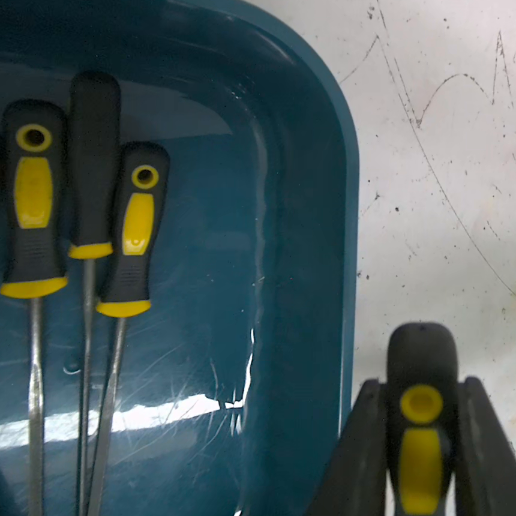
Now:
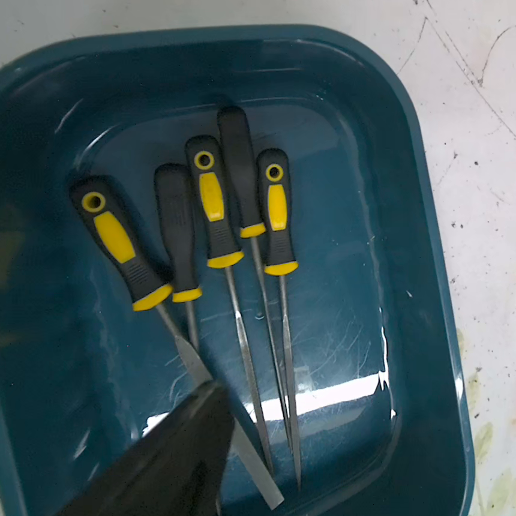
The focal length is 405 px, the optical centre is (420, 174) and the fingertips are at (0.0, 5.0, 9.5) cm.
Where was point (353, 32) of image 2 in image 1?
[294, 26]
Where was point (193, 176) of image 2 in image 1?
[8, 156]
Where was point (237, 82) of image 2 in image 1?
[117, 43]
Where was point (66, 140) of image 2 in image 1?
out of view
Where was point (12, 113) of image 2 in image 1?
out of view
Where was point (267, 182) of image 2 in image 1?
[131, 187]
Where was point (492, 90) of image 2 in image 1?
[429, 135]
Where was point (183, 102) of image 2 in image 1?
[19, 47]
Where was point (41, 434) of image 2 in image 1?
out of view
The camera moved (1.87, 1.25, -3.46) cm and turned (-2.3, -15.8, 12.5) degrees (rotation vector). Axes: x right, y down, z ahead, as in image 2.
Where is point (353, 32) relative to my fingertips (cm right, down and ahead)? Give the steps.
In image 1: (294, 26)
Lens distortion: small
Without the rotation = (294, 26) rotated by (2.3, 15.8, -12.5) degrees = (379, 34)
Disparity in x = 379 − 353 = 26 px
Pixels from centre = 379 − 420 = -41 px
Depth = (focal length × move right − pixels from centre × move ahead) ÷ disparity = (405 × 1.87 − (-41) × (-3.46)) ÷ 26 = (757.35 − 141.86) ÷ 26 = 615.49 ÷ 26 = 23.7 cm
Right of the camera ≈ -3.9 cm
Down from the camera ≈ -7.8 cm
From the fingertips = (right, down, depth) − fingertips = (-3.9, -7.8, 23.7) − (0.0, 5.0, 9.5) = (-3.9, -12.8, 14.2) cm
Between the fingers? no
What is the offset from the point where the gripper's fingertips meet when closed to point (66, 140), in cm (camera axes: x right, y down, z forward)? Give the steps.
In image 1: out of view, so can't triangulate
Estimated depth ≈ 17.9 cm
Right of the camera = (x − centre x) × depth ÷ focal length = (66 − 420) × 17.9 ÷ 405 = -15.6 cm
Down from the camera = (y − centre y) × depth ÷ focal length = (140 − 174) × 17.9 ÷ 405 = -1.5 cm
From the fingertips = (right, down, depth) − fingertips = (-15.6, -1.5, 17.9) − (0.0, 5.0, 9.5) = (-15.6, -6.5, 8.4) cm
Between the fingers? no
